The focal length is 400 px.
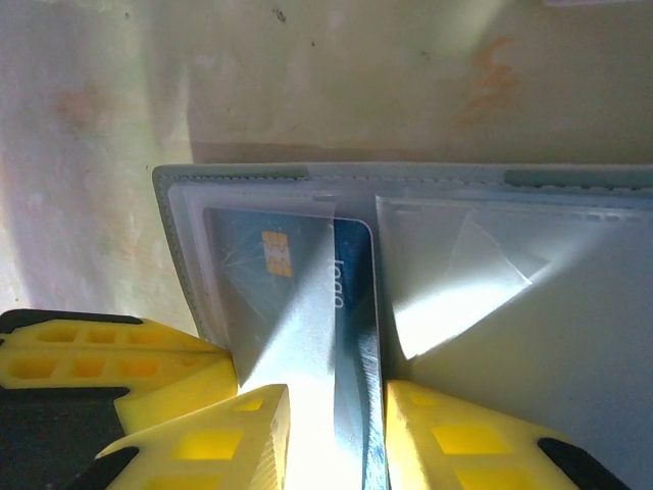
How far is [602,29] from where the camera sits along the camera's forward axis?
0.056 meters

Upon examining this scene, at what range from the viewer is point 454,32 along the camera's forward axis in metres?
0.068

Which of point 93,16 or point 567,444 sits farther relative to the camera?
point 93,16

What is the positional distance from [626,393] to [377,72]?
0.072 metres

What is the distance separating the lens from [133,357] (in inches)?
4.43

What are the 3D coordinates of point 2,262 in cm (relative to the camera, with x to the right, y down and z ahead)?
(-26.2, 1.4, 31.4)

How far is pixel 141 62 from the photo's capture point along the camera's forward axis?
12.6cm

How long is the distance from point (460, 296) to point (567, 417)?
2.8 centimetres

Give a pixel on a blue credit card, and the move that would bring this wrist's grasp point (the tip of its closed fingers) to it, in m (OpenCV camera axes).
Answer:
(301, 296), offset (-0.009, -0.024, 0.004)

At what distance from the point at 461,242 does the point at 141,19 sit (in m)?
0.116

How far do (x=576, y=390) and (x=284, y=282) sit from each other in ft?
0.212

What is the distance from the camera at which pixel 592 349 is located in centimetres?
6.6

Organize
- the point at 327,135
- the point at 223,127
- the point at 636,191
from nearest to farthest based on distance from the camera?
the point at 636,191 < the point at 327,135 < the point at 223,127

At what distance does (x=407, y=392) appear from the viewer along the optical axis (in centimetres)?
8.2

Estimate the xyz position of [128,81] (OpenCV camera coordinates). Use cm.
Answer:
(-6.8, -5.6, 13.4)

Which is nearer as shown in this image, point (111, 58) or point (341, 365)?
point (341, 365)

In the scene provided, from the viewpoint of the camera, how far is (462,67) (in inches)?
2.70

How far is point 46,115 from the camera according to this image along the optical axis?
183mm
